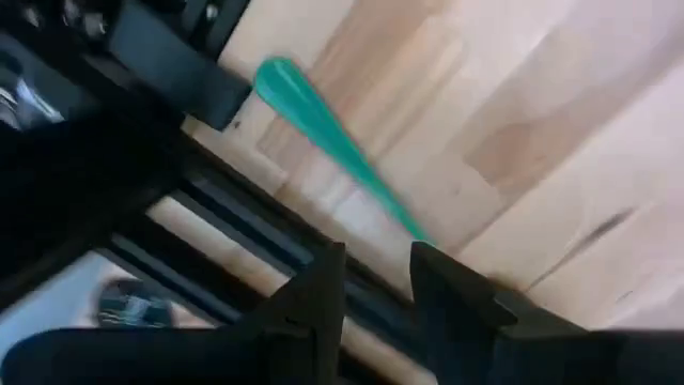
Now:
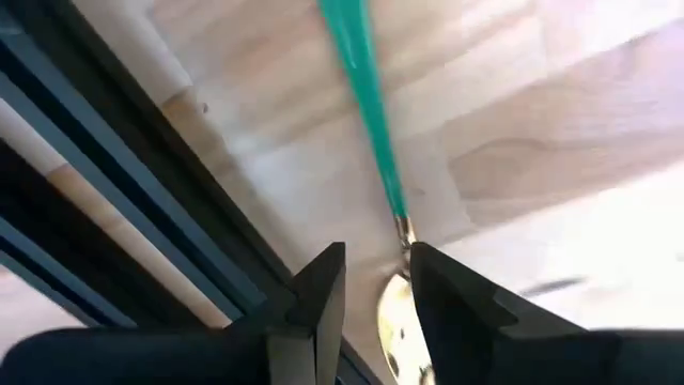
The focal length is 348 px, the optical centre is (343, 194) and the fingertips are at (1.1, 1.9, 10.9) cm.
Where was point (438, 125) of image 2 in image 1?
[449, 139]
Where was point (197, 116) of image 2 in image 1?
[296, 193]
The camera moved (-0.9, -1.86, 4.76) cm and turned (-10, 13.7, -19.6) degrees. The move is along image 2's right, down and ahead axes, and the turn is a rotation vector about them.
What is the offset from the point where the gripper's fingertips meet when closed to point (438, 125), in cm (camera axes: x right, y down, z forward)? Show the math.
Same point in image 1: (449, 139)
Lens distortion: small
Without the rotation = (449, 139) rotated by (10, -13.7, 19.6) degrees = (388, 105)
Parallax in x = 388 - 438 = -50 px
Pixels from centre = 388 - 343 = 45 px
Depth = (focal length * move right - pixels from centre * move ahead) / parallax = (348 * (-0.9) - 45 * 4.76) / (-50) = (-313.2 - 214.2) / (-50) = -527.4 / (-50) = 10.5 cm
Right of the camera = (x - centre x) * depth / focal length = (438 - 343) * 10.5 / 348 = 2.9 cm
Down from the camera = (y - centre y) * depth / focal length = (125 - 194) * 10.5 / 348 = -2.1 cm
Offset = (right, down, depth) - fingertips = (2.9, -2.1, 10.5) - (1.1, 1.9, 10.9) = (1.8, -4.0, -0.4) cm
Would closing now pinch that exact spot? no
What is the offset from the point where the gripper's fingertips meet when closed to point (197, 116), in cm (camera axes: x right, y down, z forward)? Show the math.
Same point in image 1: (296, 193)
Lens distortion: small
Without the rotation = (296, 193) rotated by (10, -13.7, 19.6) degrees = (221, 98)
Parallax in x = 221 - 197 = 24 px
Pixels from centre = 221 - 343 = -122 px
Depth = (focal length * move right - pixels from centre * move ahead) / parallax = (348 * (-0.9) - (-122) * 4.76) / 24 = (-313.2 - (-580.72)) / 24 = 267.52 / 24 = 11.1 cm
Right of the camera = (x - centre x) * depth / focal length = (197 - 343) * 11.1 / 348 = -4.7 cm
Down from the camera = (y - centre y) * depth / focal length = (116 - 194) * 11.1 / 348 = -2.5 cm
Offset = (right, down, depth) - fingertips = (-4.7, -2.5, 11.1) - (1.1, 1.9, 10.9) = (-5.8, -4.4, 0.2) cm
Would closing now pinch that exact spot? no
